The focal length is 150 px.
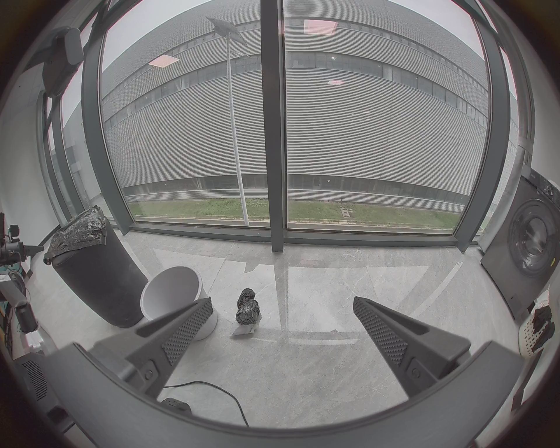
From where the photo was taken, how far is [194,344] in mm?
447

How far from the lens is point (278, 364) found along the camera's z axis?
40.6 cm
